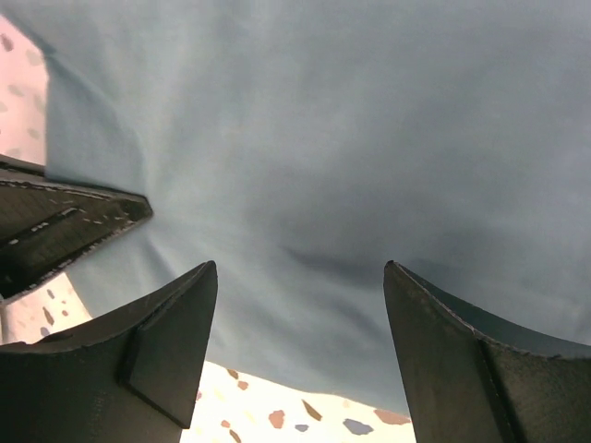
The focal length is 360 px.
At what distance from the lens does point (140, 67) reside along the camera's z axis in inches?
7.49

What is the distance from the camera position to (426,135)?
0.486ft

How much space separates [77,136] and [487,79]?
0.210 meters

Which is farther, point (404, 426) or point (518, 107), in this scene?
point (404, 426)

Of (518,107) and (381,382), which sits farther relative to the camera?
(381,382)

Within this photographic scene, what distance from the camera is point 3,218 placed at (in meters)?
0.167

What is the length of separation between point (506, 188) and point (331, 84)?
8.4 cm

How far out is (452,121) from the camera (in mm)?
144

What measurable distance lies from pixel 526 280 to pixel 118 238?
9.14 inches

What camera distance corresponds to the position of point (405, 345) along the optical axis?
0.118 metres

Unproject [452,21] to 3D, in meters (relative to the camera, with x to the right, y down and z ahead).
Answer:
(0.056, -0.077, 0.135)

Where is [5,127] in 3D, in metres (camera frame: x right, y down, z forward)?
(-0.216, -0.072, 0.260)

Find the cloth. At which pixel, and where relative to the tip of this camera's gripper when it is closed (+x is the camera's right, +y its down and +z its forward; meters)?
[314, 158], offset (0.007, -0.050, 0.020)

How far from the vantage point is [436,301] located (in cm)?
9.9

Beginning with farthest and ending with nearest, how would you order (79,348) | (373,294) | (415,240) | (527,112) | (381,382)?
1. (381,382)
2. (373,294)
3. (415,240)
4. (527,112)
5. (79,348)

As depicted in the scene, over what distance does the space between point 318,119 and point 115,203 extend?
11.7 centimetres

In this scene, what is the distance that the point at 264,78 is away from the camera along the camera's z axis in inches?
6.51

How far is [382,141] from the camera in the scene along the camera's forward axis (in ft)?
0.508
